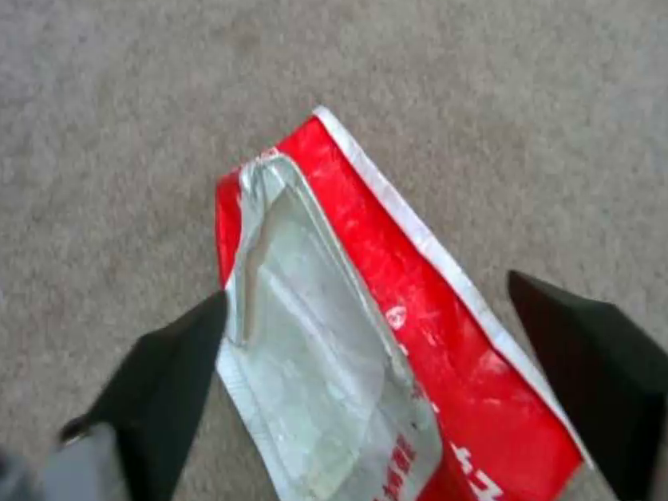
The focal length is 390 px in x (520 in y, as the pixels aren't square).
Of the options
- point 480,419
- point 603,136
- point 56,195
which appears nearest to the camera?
point 480,419

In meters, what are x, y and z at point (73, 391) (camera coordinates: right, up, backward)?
(-0.103, -0.042, -0.155)

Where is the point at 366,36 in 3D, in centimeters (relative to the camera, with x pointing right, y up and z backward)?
(1.9, 9.5, -23.2)

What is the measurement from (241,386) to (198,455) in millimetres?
25

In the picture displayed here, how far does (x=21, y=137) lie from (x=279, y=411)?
169 millimetres

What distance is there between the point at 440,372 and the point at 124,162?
165mm

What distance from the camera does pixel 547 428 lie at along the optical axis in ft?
0.474

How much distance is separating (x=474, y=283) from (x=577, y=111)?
0.360 ft

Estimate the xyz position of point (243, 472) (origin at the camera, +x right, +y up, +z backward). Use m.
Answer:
(-0.034, -0.063, -0.148)

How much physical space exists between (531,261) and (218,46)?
0.615 feet

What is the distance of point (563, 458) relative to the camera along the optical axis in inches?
5.60

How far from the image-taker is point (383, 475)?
0.128 m

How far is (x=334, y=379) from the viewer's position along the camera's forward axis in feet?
0.453

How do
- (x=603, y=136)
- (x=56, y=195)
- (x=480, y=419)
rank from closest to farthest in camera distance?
(x=480, y=419)
(x=56, y=195)
(x=603, y=136)

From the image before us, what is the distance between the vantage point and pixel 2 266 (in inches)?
6.75

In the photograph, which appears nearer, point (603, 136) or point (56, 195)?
point (56, 195)

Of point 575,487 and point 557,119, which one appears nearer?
point 575,487

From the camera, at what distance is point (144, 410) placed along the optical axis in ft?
0.267

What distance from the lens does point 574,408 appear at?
0.096m

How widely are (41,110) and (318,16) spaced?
0.154 metres

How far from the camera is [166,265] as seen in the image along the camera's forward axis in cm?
17.5

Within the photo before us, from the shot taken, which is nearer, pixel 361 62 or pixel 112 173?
pixel 112 173

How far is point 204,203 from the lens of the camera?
187 millimetres
